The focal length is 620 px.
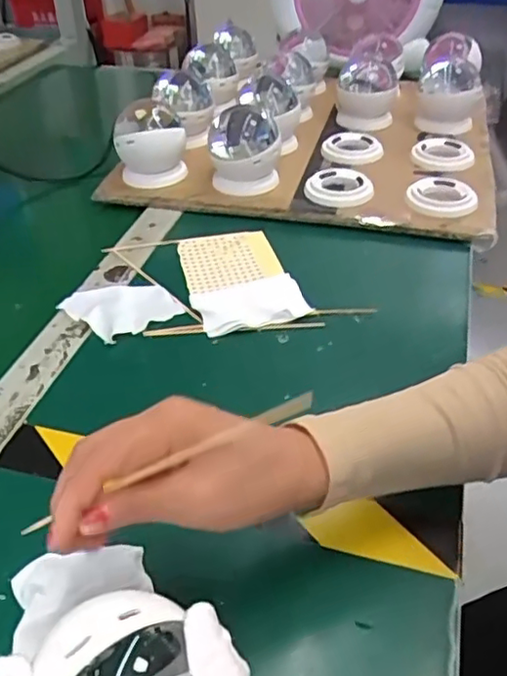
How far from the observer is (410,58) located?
1021 mm

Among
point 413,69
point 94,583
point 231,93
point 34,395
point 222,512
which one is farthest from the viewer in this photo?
point 413,69

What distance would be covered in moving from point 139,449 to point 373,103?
0.701 meters

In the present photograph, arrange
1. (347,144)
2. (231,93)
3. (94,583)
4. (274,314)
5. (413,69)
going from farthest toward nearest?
(413,69) > (231,93) > (347,144) > (274,314) > (94,583)

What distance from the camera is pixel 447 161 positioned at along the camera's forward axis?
735mm

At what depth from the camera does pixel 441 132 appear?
31.84 inches

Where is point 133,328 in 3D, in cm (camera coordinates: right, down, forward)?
(-9.9, -0.8, 50.9)

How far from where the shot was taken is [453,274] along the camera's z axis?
60.1 centimetres

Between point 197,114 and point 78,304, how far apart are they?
347 millimetres

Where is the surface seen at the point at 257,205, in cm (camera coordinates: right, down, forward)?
(0.4, -14.1, 66.2)

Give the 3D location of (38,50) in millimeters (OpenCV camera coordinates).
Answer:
(-448, -599, 1296)

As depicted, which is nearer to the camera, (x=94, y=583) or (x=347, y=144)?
(x=94, y=583)

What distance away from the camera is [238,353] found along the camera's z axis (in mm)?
505

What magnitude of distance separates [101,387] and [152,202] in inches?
11.10

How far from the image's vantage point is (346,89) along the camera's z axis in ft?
2.648

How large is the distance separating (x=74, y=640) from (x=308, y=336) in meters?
0.324

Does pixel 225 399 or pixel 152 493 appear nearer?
pixel 152 493

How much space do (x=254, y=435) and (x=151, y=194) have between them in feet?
1.581

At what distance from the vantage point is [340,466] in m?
0.298

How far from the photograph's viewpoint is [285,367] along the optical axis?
0.524 meters

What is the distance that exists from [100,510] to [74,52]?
1361 mm

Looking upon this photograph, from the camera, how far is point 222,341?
504mm

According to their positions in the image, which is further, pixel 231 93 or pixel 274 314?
pixel 231 93
